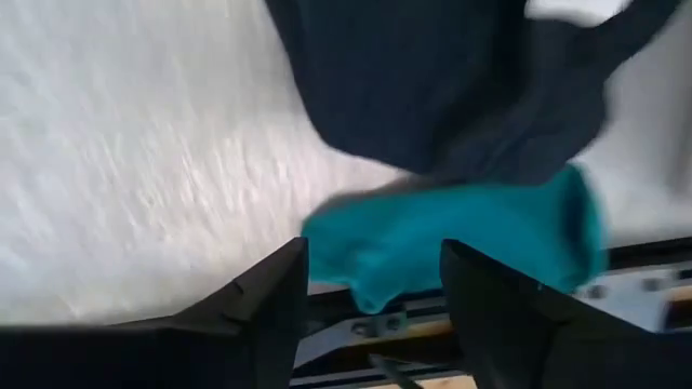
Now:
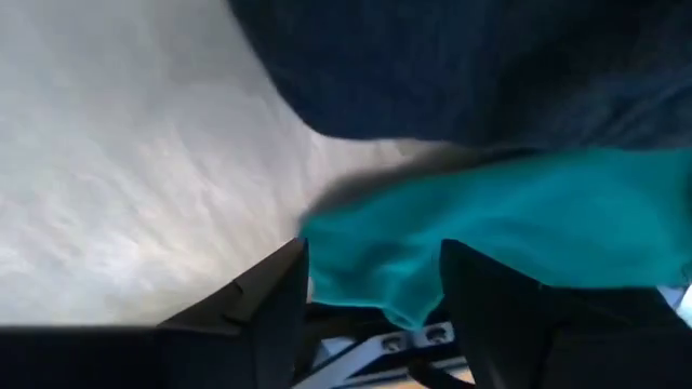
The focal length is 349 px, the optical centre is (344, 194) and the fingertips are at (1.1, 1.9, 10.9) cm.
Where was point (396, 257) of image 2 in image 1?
[367, 253]
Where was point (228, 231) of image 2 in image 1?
[255, 223]
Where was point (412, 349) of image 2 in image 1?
[375, 335]
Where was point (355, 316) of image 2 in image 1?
[330, 299]
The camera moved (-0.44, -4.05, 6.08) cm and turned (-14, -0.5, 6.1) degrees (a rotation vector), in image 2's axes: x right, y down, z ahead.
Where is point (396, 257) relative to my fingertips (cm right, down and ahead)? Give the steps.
In image 1: (367, 253)
Lens distortion: small
Corrected for the turn = (367, 253) rotated by (14, 0.5, -6.1) degrees = (371, 164)
Shift in y = 164 - 257 = -93 px
Pixels from centre = 164 - 194 = -30 px
Depth = (focal length · move down - pixels from centre · move ahead) / shift = (349 · (-4.05) - (-30) · 6.08) / (-93) = (-1413.45 - (-182.4)) / (-93) = -1231.05 / (-93) = 13.2 cm
Right of the camera = (x - centre x) · depth / focal length = (396 - 344) · 13.2 / 349 = 2.0 cm
Down from the camera = (y - centre y) · depth / focal length = (257 - 194) · 13.2 / 349 = 2.4 cm
Offset = (right, down, depth) - fingertips = (2.0, 2.4, 13.2) - (1.1, 1.9, 10.9) = (0.9, 0.5, 2.3) cm
Between the fingers? no
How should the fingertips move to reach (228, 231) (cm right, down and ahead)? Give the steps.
In image 1: (255, 223)
Lens distortion: small
Corrected for the turn = (255, 223) rotated by (14, 0.5, -6.1) degrees = (257, 147)
Shift in y = 147 - 231 = -84 px
Pixels from centre = 147 - 194 = -47 px
Depth = (focal length · move down - pixels from centre · move ahead) / shift = (349 · (-4.05) - (-47) · 6.08) / (-84) = (-1413.45 - (-285.76)) / (-84) = -1127.69 / (-84) = 13.4 cm
Right of the camera = (x - centre x) · depth / focal length = (228 - 344) · 13.4 / 349 = -4.5 cm
Down from the camera = (y - centre y) · depth / focal length = (231 - 194) · 13.4 / 349 = 1.4 cm
Offset = (right, down, depth) - fingertips = (-4.5, 1.4, 13.4) - (1.1, 1.9, 10.9) = (-5.6, -0.5, 2.5) cm
Between the fingers? no
